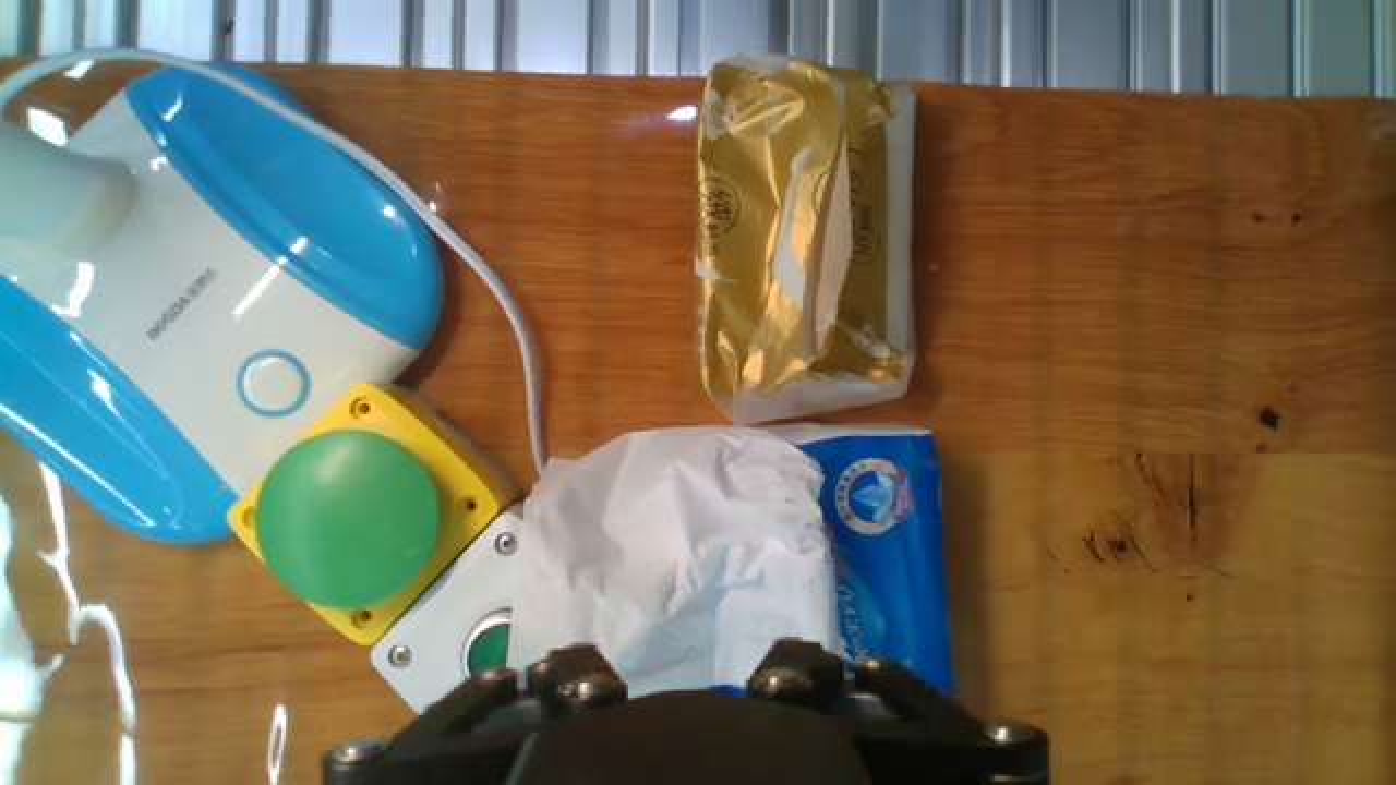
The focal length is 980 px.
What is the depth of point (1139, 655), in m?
0.44
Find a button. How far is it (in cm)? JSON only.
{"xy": [273, 380], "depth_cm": 38.7}
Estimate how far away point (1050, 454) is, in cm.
44.0
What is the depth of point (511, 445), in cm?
42.4
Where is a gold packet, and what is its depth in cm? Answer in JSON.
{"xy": [808, 129], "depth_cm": 39.3}
